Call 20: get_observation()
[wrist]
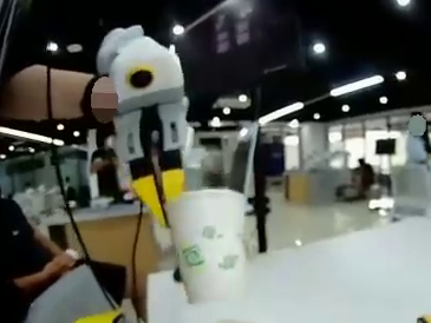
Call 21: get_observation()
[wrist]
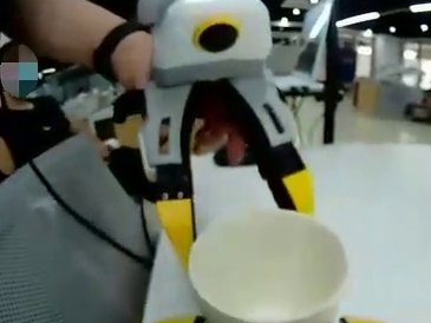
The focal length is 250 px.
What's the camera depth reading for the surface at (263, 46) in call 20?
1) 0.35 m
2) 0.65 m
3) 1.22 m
2) 0.65 m
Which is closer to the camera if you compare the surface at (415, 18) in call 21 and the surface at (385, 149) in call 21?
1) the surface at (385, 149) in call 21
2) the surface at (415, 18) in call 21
1) the surface at (385, 149) in call 21
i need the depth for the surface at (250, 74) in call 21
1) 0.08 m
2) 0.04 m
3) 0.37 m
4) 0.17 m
4) 0.17 m
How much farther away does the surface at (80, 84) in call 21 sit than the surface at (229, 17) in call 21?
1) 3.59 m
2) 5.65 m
2) 5.65 m
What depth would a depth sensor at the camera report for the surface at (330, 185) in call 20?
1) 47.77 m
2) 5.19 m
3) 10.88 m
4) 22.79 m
2) 5.19 m
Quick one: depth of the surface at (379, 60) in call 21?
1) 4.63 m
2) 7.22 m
1) 4.63 m
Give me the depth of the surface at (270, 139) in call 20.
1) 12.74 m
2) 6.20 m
2) 6.20 m
